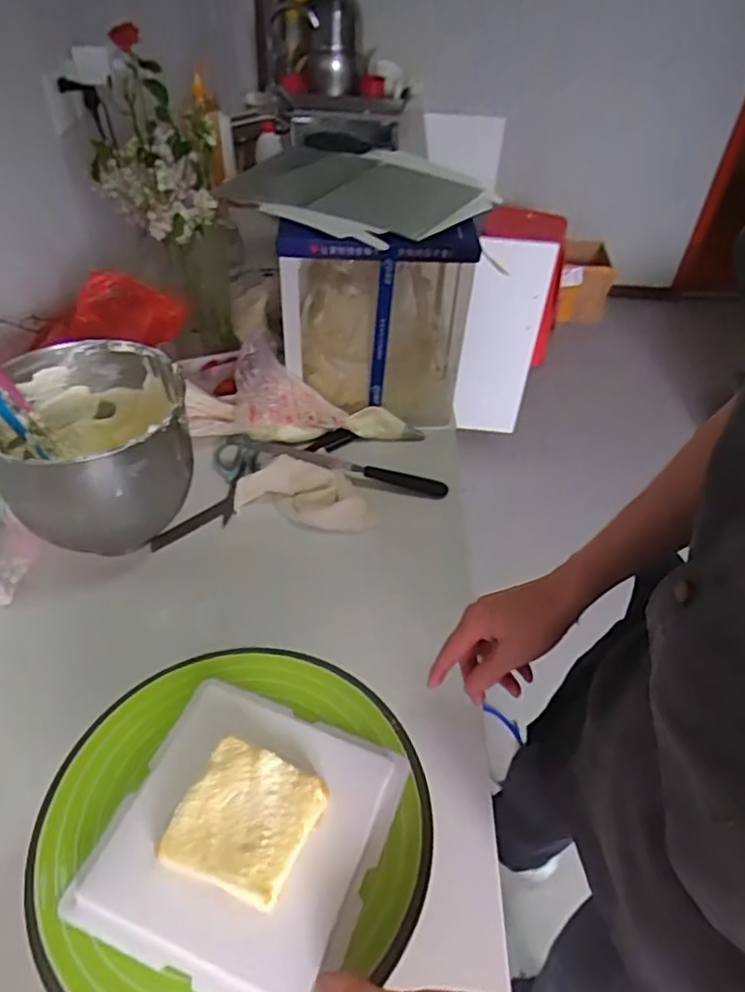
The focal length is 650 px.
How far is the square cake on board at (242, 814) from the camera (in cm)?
46.3
